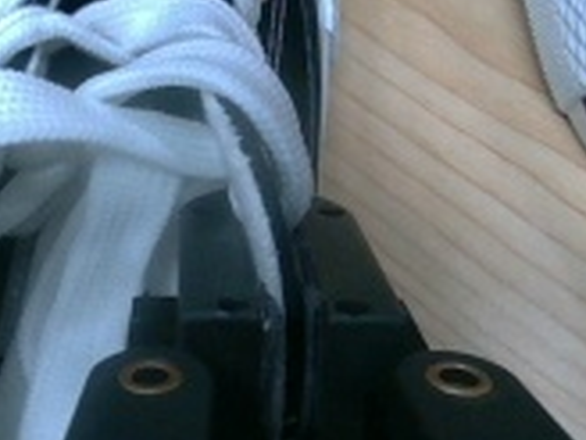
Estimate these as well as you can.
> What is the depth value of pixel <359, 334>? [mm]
80 mm
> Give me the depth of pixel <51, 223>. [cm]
12.4 cm
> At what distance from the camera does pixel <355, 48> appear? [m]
0.187 m
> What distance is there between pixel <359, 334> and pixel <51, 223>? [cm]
6.4 cm
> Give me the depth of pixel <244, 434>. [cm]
8.1 cm
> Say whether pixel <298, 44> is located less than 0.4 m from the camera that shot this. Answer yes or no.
yes
